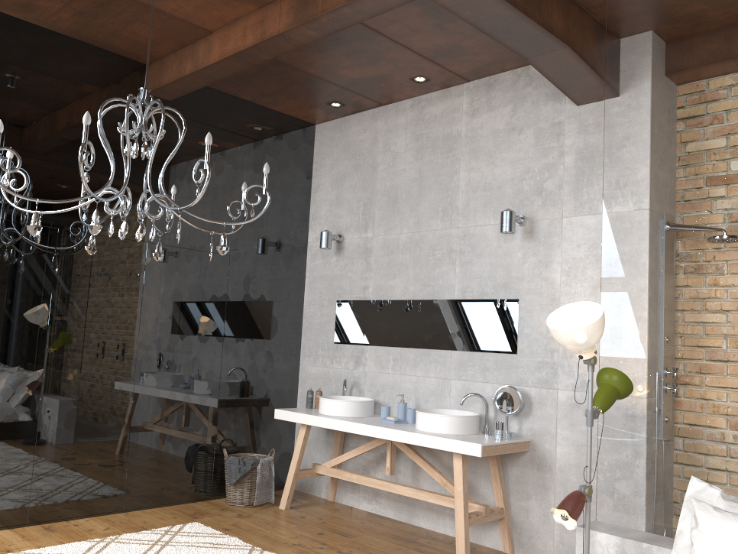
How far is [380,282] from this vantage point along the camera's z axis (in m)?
5.59

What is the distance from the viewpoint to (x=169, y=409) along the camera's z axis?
5262 mm

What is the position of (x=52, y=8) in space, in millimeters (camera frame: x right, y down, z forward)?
(-2041, -1733, 4370)

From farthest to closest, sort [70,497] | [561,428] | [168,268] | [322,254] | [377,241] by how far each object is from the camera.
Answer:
1. [322,254]
2. [377,241]
3. [168,268]
4. [70,497]
5. [561,428]

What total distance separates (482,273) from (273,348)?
2100 mm

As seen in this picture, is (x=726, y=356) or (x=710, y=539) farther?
(x=726, y=356)

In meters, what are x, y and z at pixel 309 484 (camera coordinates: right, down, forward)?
(-0.52, 1.82, 5.93)

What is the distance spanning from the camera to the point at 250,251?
19.2 ft

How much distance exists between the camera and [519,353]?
15.1 feet

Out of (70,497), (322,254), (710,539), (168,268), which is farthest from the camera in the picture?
(322,254)

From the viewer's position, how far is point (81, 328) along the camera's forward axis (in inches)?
189

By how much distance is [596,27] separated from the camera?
4092mm

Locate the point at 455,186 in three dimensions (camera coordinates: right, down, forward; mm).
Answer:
(661, -687, 5155)

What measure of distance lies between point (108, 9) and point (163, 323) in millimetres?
2264

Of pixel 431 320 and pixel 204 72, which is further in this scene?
pixel 431 320

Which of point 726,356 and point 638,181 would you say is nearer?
point 726,356

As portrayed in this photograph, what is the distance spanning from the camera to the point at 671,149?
340 cm

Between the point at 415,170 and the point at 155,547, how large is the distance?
329 cm

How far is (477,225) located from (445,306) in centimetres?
66

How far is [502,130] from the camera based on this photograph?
4910 mm

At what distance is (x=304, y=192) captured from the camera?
20.7 feet

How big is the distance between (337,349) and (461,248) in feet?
4.97

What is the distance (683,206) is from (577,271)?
43.5 inches
